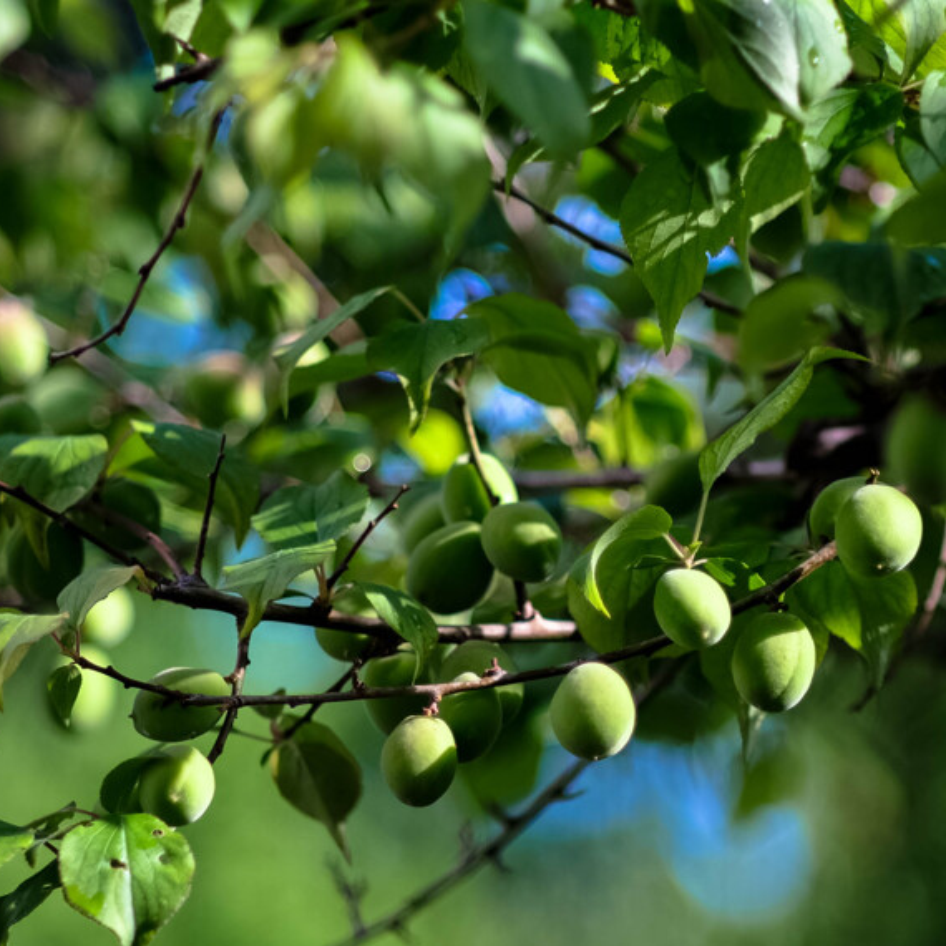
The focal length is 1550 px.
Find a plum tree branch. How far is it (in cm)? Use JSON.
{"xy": [485, 679], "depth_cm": 54.6}
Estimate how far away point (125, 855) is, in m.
0.486
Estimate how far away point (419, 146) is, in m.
0.406
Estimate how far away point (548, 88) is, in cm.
40.9
